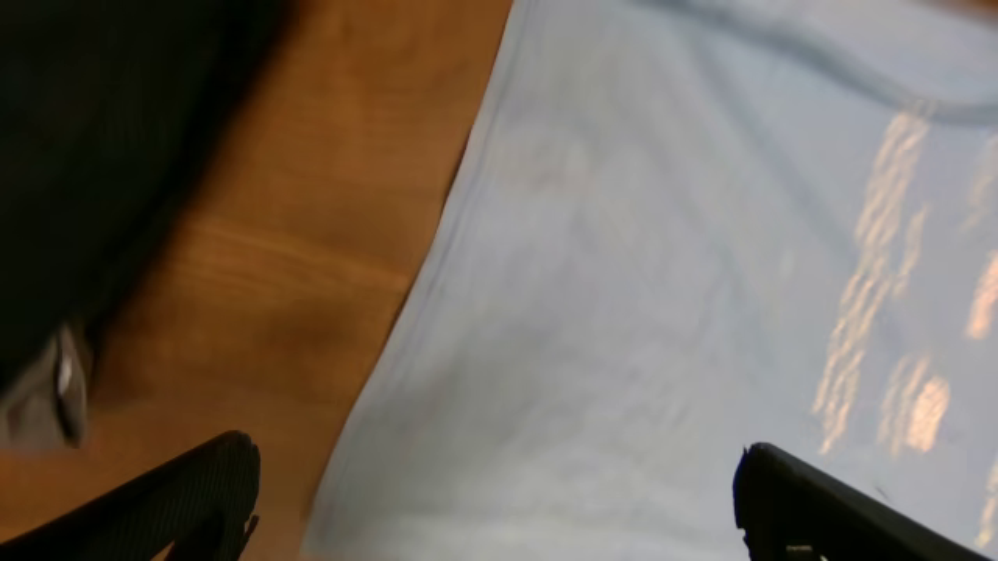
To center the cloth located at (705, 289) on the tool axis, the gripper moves 11.9 centimetres to the right and 6.1 centimetres down.
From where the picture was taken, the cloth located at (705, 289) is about 29.3 centimetres away.
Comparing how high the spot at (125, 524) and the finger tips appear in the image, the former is lower.
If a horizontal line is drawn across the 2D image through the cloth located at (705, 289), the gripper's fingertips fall below it.
